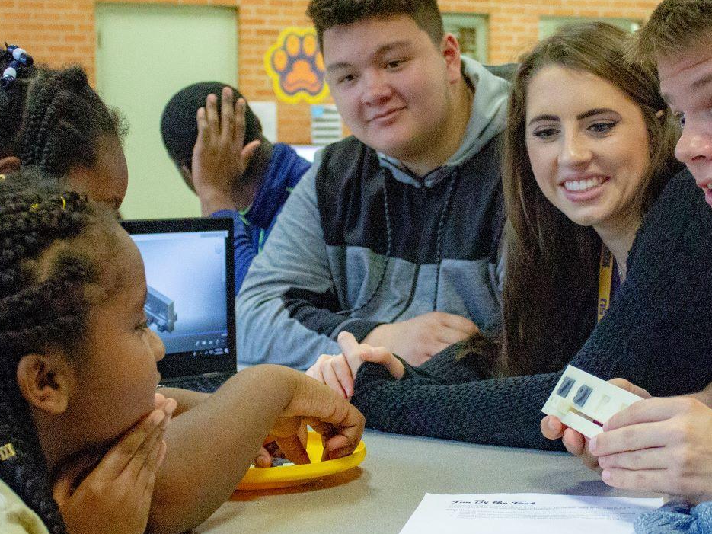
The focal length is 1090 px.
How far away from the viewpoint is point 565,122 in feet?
6.31

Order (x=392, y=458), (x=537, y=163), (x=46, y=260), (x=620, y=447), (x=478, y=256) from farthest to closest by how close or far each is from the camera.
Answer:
1. (x=478, y=256)
2. (x=537, y=163)
3. (x=392, y=458)
4. (x=620, y=447)
5. (x=46, y=260)

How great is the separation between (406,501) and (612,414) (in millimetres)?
286

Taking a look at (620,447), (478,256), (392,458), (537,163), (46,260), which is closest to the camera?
(46,260)

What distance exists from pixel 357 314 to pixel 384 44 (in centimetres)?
63

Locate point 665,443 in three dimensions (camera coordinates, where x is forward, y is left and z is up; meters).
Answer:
(1.19, -0.34, -0.19)

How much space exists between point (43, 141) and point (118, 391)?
636mm

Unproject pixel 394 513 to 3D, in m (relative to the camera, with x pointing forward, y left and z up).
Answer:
(1.34, -0.05, -0.30)

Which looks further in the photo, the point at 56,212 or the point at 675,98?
the point at 675,98

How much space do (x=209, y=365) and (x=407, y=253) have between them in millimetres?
570

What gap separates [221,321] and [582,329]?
2.37 ft

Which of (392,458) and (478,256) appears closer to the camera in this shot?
(392,458)

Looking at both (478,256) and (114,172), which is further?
(478,256)

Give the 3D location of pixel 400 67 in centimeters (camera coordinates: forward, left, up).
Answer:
(255, -10, 47)

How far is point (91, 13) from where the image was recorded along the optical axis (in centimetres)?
718

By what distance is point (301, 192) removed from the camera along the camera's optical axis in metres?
2.72

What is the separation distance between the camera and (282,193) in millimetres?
3264

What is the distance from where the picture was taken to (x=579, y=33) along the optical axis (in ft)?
6.39

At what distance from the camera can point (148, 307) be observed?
84.6 inches

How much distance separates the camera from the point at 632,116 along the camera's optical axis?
193 cm

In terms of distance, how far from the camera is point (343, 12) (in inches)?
98.7

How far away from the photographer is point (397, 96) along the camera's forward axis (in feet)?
8.28

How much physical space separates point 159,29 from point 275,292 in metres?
5.16
